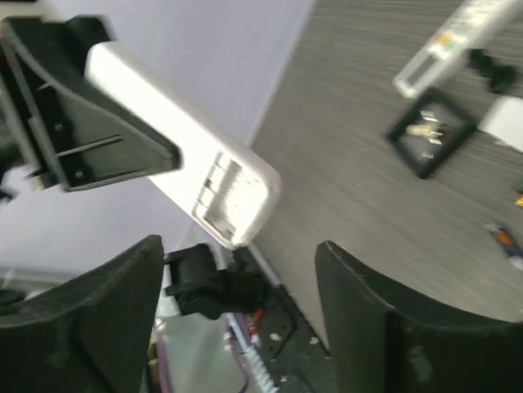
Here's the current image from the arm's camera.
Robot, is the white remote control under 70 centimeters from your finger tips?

Yes

